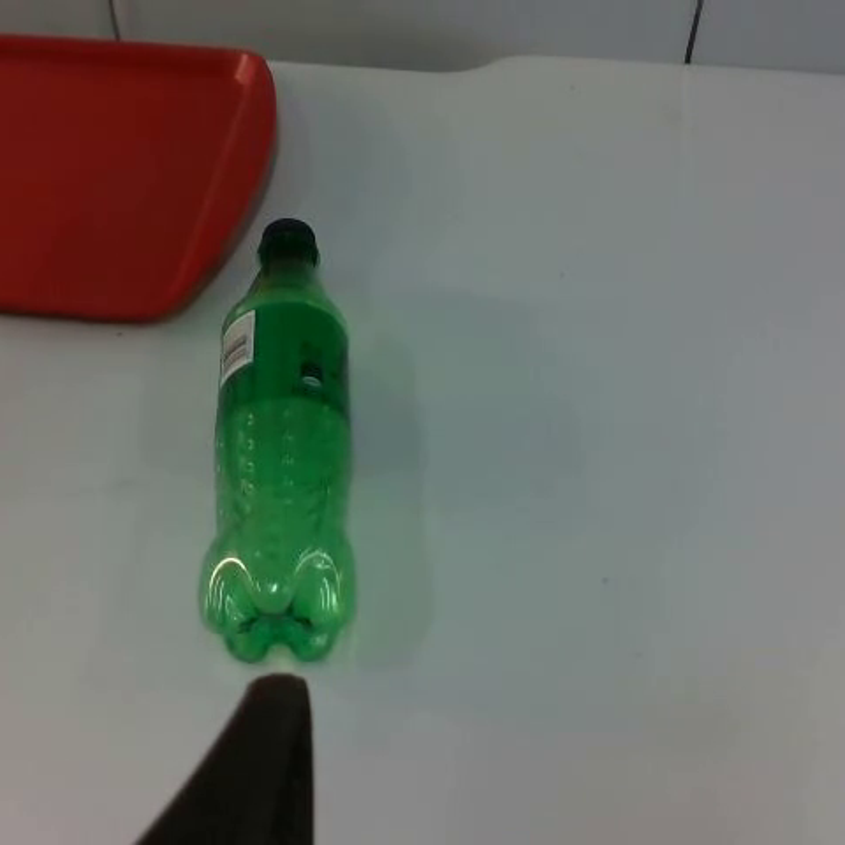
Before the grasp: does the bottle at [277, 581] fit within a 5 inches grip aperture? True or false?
True.
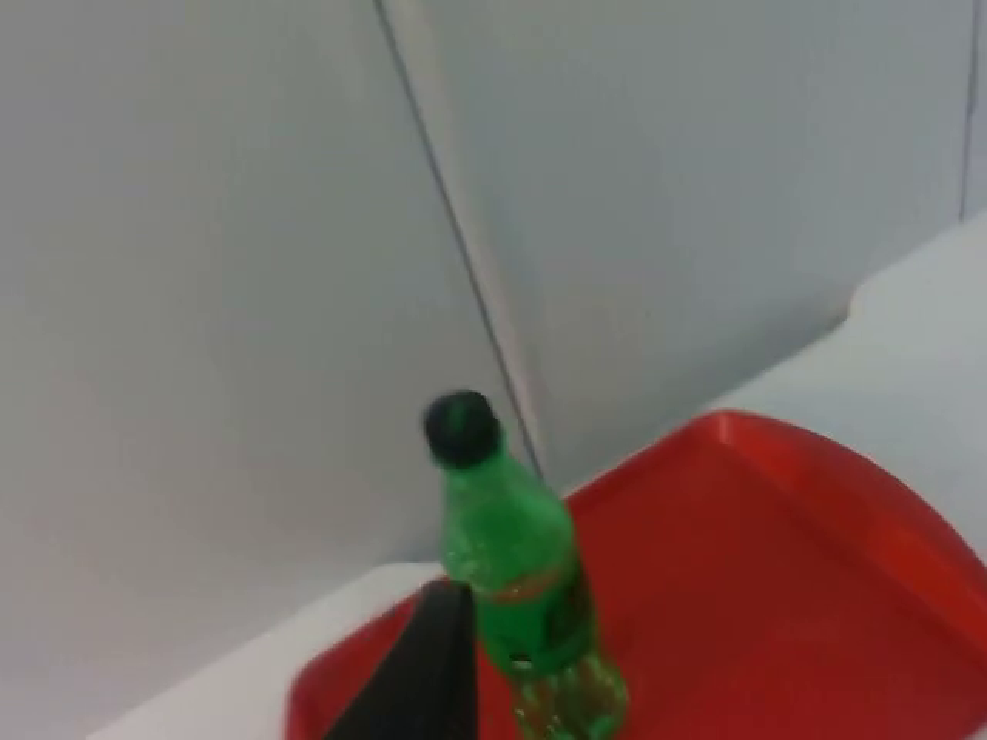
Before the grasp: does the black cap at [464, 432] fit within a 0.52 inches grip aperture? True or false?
False.
